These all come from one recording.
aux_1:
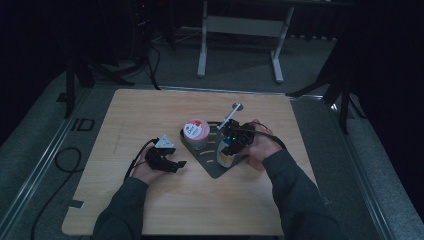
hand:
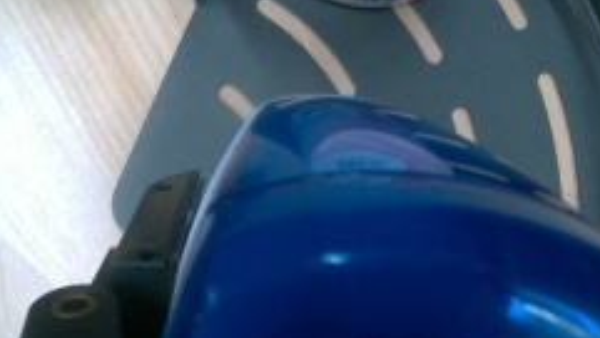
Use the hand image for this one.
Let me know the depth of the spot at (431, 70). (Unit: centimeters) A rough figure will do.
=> It's about 24 centimeters away.
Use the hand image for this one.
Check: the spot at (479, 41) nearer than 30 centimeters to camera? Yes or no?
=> yes
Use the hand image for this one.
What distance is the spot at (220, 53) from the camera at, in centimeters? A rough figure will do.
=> It's about 23 centimeters away.
